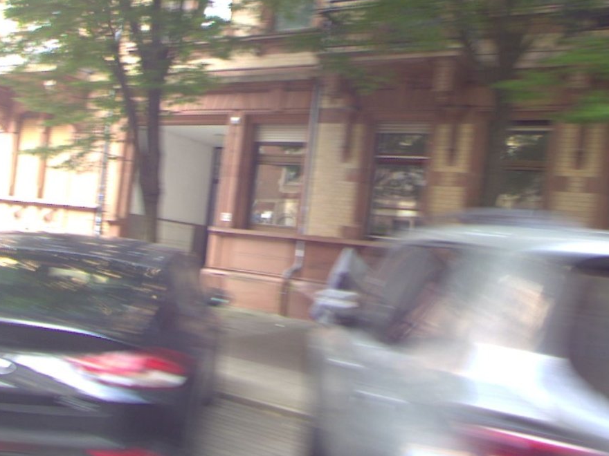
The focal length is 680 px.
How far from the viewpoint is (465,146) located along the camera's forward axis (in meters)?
11.5

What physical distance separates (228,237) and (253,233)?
26.7 inches

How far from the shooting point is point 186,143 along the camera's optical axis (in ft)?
56.8

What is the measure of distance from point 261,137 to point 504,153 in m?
7.10

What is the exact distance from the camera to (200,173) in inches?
703

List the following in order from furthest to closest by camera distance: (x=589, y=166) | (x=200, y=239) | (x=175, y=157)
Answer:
(x=200, y=239) > (x=175, y=157) > (x=589, y=166)

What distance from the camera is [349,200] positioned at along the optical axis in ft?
40.8

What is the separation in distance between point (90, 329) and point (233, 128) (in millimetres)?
11470

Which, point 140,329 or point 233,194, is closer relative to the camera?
point 140,329

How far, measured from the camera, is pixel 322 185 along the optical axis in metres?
12.8

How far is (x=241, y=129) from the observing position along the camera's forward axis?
13986 mm

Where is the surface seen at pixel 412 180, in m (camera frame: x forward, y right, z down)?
(17.68, 2.73, -1.15)

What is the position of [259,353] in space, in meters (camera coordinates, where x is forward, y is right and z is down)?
(8.85, -0.60, 1.59)

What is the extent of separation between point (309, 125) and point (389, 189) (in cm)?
504

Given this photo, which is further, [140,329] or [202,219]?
[202,219]

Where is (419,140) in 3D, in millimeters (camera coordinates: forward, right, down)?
(14069, 2310, -1688)

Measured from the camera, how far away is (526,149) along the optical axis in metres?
13.4

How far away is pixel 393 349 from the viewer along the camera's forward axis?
2.49m

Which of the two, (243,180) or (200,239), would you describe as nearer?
(243,180)

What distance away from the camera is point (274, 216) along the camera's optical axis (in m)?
15.4

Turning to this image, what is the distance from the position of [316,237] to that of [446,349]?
10.6 meters

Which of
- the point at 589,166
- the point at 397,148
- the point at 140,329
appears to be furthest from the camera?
the point at 397,148

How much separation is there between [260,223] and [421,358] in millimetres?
12888
